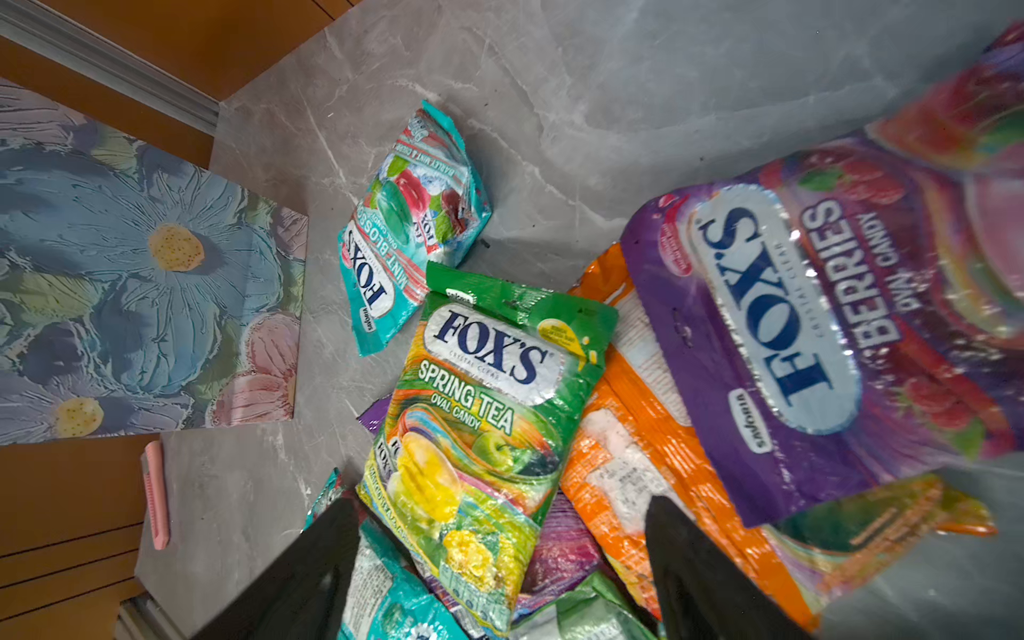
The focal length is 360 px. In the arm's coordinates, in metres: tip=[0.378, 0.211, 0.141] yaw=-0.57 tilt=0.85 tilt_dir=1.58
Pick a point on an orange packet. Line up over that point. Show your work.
Orange packet: at (626, 443)
Going straight down, the gripper lands at: (601, 459)
Gap right in the picture ≈ 0.013 m
Gap up in the picture ≈ 0.008 m
Picture right, in the arm's axes = (cos(yaw), sin(yaw)) = (cos(-0.57), sin(-0.57)) = (0.842, -0.540)
Picture up, in the arm's axes = (-sin(yaw), cos(yaw)) = (0.540, 0.842)
Move = gap right × picture right + gap up × picture up = 0.013 × (0.842, -0.540) + 0.008 × (0.540, 0.842) = (0.015, 0.000) m
New position = tip + move = (0.378, 0.211) + (0.015, 0.000) = (0.393, 0.211) m
Length of the move = √(0.015² + 0.000²) = 0.015 m
Lined up already (within 0.02 m)? 0.015 < 0.02, so yes
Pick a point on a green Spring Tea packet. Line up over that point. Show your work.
Green Spring Tea packet: at (482, 400)
Going straight down, the gripper lands at: (601, 459)
Gap right in the picture ≈ -0.056 m
Gap up in the picture ≈ 0.027 m
Picture right, in the arm's axes = (cos(yaw), sin(yaw)) = (cos(-0.57), sin(-0.57)) = (0.842, -0.540)
Picture up, in the arm's axes = (-sin(yaw), cos(yaw)) = (0.540, 0.842)
Move = gap right × picture right + gap up × picture up = -0.056 × (0.842, -0.540) + 0.027 × (0.540, 0.842) = (-0.033, 0.053) m
New position = tip + move = (0.378, 0.211) + (-0.033, 0.053) = (0.345, 0.264) m
Length of the move = √((-0.033)² + 0.053²) = 0.062 m
Lined up already (within 0.02 m)? 0.062 ≥ 0.02, so no
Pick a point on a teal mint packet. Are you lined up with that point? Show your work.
Teal mint packet: at (410, 221)
Going straight down, the gripper lands at: (601, 459)
Gap right in the picture ≈ -0.132 m
Gap up in the picture ≈ 0.149 m
Picture right, in the arm's axes = (cos(yaw), sin(yaw)) = (cos(-0.57), sin(-0.57)) = (0.842, -0.540)
Picture up, in the arm's axes = (-sin(yaw), cos(yaw)) = (0.540, 0.842)
Move = gap right × picture right + gap up × picture up = -0.132 × (0.842, -0.540) + 0.149 × (0.540, 0.842) = (-0.031, 0.197) m
New position = tip + move = (0.378, 0.211) + (-0.031, 0.197) = (0.347, 0.408) m
Length of the move = √((-0.031)² + 0.197²) = 0.199 m
Lined up (within 0.02 m)? 0.199 ≥ 0.02, so no
